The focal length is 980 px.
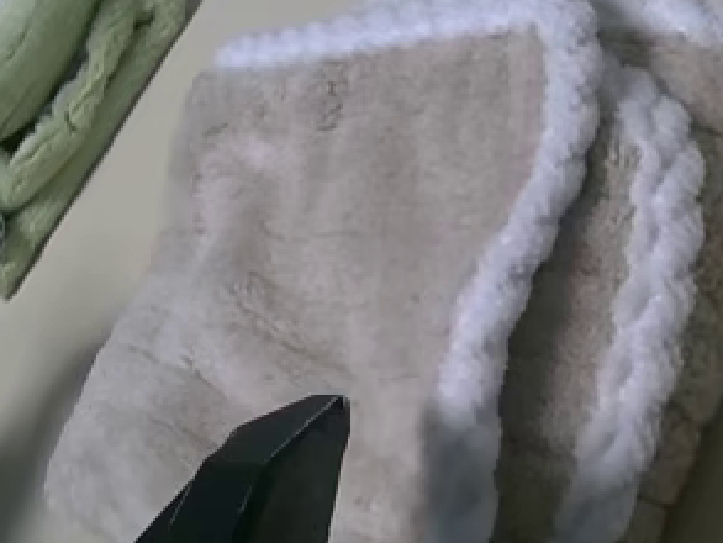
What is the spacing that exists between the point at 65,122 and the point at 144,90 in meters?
0.04

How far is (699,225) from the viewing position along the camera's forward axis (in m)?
0.13

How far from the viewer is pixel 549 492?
128mm

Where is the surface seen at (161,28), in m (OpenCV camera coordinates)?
(-0.087, -0.107, 0.454)

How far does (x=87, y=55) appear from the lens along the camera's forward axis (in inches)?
17.96

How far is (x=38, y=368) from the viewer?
1.259ft

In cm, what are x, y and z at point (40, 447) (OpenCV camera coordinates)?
(-10.8, 6.1, 34.4)

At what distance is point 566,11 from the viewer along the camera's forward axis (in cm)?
14.4

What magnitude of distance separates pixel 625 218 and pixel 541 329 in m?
0.02

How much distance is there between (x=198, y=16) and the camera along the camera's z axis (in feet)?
1.43

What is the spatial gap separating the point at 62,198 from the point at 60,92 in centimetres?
4.8

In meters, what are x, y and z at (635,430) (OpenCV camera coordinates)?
(0.036, 0.021, 0.123)

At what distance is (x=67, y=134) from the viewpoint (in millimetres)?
456

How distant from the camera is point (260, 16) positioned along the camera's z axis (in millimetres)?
370

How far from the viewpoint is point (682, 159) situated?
0.425 ft

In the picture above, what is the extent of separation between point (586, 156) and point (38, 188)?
36.9 cm
